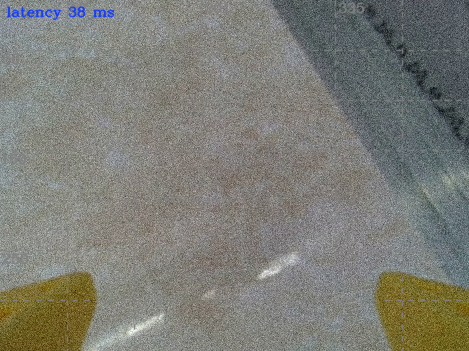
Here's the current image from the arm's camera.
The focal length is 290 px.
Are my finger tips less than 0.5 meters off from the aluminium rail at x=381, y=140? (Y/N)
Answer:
Y
